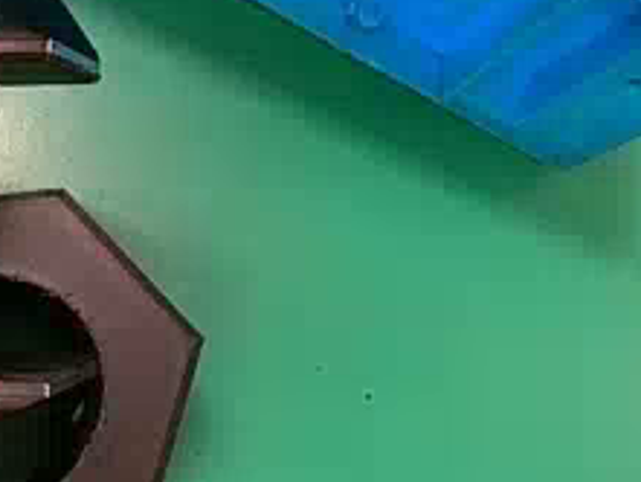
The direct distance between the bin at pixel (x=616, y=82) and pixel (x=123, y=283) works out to 19 centimetres.
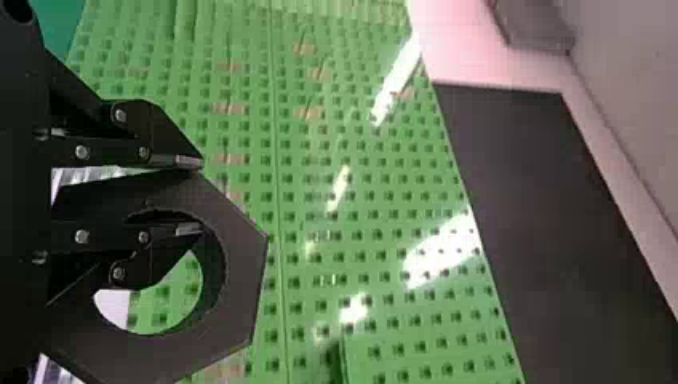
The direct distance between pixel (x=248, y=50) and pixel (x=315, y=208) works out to 52 centimetres.
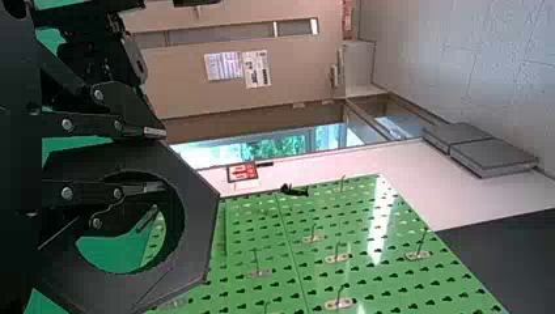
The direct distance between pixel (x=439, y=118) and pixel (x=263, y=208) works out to 161 centimetres.
